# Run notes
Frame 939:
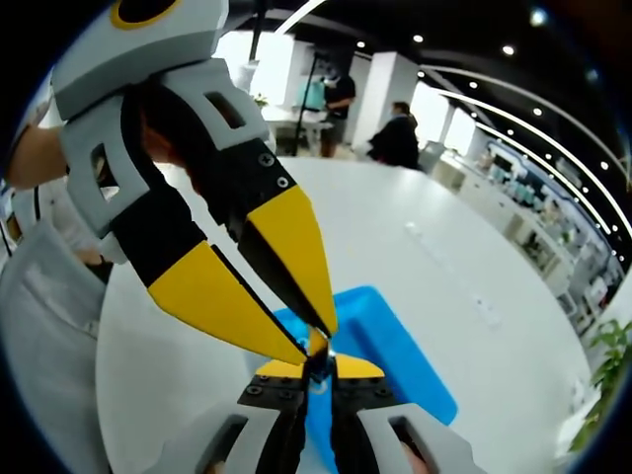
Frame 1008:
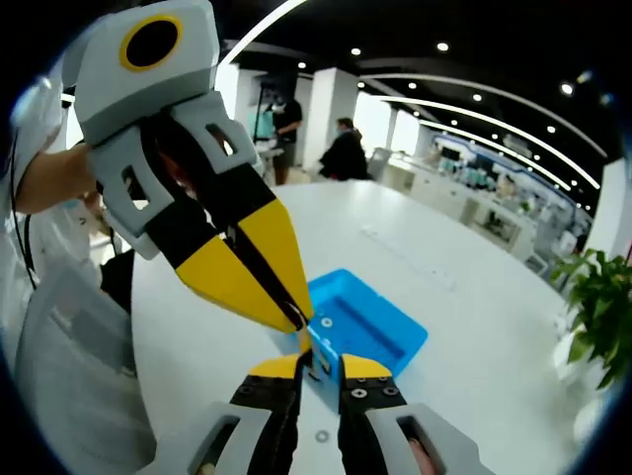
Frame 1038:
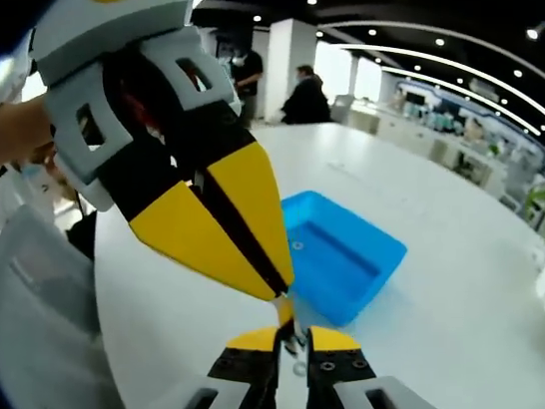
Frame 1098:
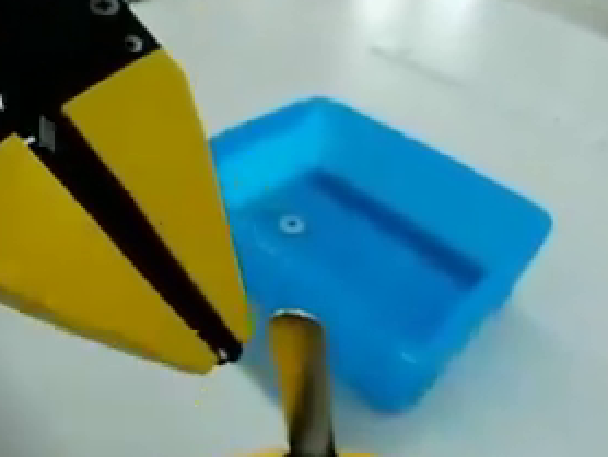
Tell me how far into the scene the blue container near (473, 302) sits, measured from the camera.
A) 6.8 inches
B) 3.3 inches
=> A)
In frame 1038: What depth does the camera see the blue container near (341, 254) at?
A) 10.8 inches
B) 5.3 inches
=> A)
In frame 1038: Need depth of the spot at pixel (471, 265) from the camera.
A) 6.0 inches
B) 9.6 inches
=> B)
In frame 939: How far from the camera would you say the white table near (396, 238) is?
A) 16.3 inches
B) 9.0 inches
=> A)
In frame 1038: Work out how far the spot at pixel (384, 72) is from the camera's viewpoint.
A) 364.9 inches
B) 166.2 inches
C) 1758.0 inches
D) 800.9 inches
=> B)
